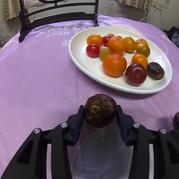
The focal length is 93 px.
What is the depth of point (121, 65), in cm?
15.1
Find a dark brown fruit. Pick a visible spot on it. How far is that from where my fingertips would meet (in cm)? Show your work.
Where the fingertips would meet: at (99, 109), depth ≈ 13.1 cm
Dark brown fruit: at (101, 110), depth ≈ 10.3 cm
Forward = object depth - fingertip depth = 10.3 - 13.1 = -2.8 cm
Right of the fingertips ≈ 0.1 cm
Down from the fingertips ≈ -0.6 cm
Total distance = √(forward² + right² + down²) = √((-2.8)² + 0.1² + (-0.6)²) = 2.9 cm
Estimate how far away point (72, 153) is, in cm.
9.7
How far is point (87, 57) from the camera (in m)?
0.195
